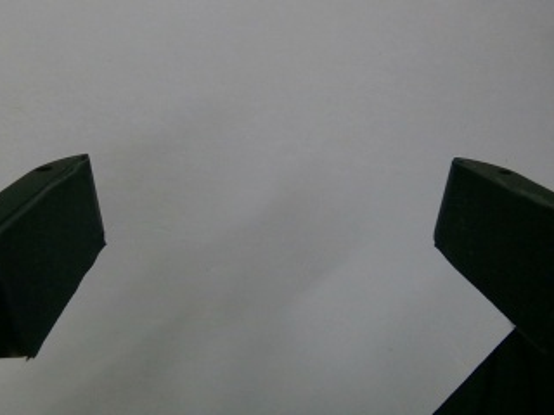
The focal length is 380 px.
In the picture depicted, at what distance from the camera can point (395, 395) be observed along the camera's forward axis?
157mm

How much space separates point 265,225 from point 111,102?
106mm

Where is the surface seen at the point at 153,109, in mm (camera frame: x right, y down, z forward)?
(-67, -53, 196)

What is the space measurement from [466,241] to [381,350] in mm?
93

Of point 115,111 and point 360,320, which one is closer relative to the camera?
point 360,320

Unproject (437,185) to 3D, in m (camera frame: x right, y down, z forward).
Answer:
(0.085, -0.012, 0.208)

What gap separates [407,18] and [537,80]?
9.3 cm

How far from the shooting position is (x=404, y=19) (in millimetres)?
263

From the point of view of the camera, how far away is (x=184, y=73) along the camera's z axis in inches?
8.31

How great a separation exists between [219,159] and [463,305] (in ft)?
0.443

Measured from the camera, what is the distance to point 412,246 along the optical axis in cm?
18.9

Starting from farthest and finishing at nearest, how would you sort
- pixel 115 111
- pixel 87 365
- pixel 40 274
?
pixel 115 111 → pixel 87 365 → pixel 40 274

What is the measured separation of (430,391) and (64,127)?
0.687 feet

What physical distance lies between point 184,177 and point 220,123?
1.50 inches

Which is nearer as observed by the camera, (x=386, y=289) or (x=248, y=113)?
(x=386, y=289)

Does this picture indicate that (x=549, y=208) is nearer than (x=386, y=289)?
Yes

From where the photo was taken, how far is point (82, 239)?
0.271ft

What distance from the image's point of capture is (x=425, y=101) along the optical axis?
233 millimetres

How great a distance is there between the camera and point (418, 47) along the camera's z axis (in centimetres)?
25.3

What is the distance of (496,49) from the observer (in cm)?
26.5

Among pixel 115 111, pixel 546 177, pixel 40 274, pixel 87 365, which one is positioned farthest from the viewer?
pixel 546 177

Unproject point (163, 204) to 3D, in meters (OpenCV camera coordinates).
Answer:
(-0.054, -0.001, 0.174)

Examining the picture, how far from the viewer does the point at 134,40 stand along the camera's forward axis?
0.216 m
